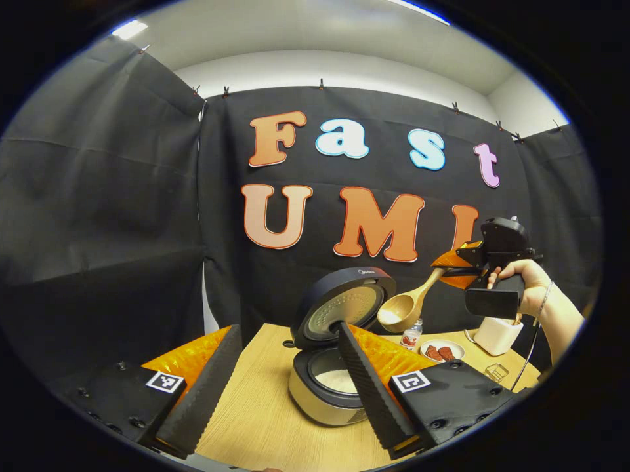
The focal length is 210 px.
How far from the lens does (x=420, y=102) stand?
31.25 inches

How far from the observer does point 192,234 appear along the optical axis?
84.9 cm

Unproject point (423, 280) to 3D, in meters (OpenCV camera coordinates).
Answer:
(0.491, 0.218, 0.832)

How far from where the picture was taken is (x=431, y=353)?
597mm

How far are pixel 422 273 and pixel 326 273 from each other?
0.431 meters

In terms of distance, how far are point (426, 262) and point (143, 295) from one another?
1.135 metres

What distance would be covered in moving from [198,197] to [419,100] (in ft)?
4.284

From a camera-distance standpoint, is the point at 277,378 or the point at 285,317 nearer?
the point at 277,378

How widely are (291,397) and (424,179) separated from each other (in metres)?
1.024

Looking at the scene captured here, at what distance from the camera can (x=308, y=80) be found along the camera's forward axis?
2.730ft

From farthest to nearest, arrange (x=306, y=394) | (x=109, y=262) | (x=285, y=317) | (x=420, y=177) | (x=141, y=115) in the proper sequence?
(x=285, y=317) > (x=420, y=177) > (x=141, y=115) > (x=109, y=262) > (x=306, y=394)

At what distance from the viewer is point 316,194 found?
84.1cm

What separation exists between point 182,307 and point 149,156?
2.431ft

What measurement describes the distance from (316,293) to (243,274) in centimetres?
70.1

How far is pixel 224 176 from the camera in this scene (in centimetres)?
90.3

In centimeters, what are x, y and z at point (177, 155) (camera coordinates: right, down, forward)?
(-59.0, -41.6, 71.5)

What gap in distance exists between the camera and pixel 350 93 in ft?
2.675

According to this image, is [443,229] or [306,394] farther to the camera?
[443,229]

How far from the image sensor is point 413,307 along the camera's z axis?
325mm

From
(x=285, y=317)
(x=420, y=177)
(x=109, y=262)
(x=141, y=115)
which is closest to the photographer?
(x=109, y=262)

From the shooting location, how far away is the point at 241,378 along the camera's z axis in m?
0.446

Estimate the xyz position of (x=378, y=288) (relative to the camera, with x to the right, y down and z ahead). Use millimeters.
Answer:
(140, 125, 423)
